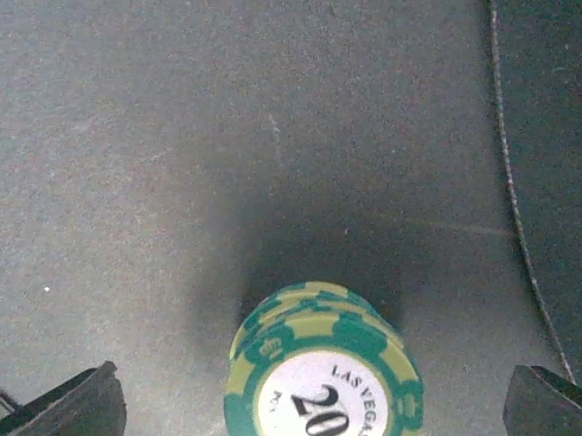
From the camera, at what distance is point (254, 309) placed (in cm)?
11.6

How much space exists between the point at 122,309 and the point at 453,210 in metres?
0.09

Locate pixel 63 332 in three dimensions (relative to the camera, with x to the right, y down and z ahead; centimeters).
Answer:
(-6.2, 3.1, 12.7)

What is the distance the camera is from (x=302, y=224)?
117 millimetres

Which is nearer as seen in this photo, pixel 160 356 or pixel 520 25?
pixel 520 25

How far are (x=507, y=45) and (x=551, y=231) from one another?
0.147 feet

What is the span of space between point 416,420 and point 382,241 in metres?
0.04

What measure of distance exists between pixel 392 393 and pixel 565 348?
5.5 cm

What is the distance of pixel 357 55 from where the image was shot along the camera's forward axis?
0.11 metres

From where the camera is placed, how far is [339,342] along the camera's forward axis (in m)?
0.09

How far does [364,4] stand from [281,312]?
0.07m

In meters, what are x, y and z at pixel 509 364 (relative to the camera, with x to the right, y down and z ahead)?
(0.056, 0.038, 0.117)

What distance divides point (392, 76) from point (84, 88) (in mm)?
75

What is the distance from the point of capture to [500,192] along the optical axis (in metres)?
0.11

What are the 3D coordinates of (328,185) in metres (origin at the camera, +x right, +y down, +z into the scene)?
(0.009, -0.008, 0.114)

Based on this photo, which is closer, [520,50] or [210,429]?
[520,50]

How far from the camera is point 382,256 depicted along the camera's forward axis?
4.57 inches

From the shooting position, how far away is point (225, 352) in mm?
124

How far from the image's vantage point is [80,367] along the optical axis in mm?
128

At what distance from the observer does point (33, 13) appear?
114mm

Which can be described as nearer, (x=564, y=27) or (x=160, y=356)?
(x=564, y=27)
